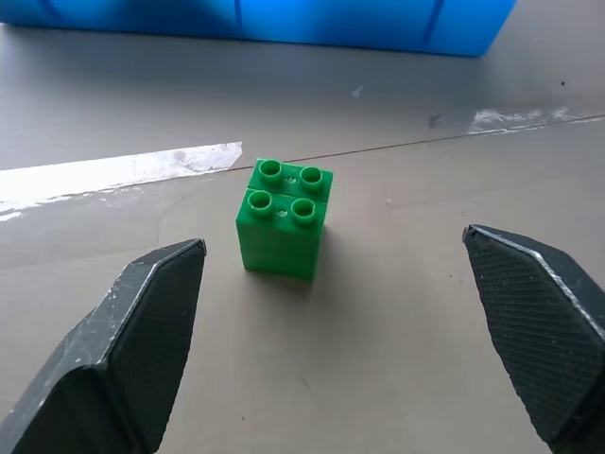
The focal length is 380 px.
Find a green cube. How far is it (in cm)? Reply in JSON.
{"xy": [284, 218], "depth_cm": 12.4}
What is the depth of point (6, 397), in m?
0.12
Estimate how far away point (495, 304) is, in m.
0.09
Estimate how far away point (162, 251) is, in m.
0.09
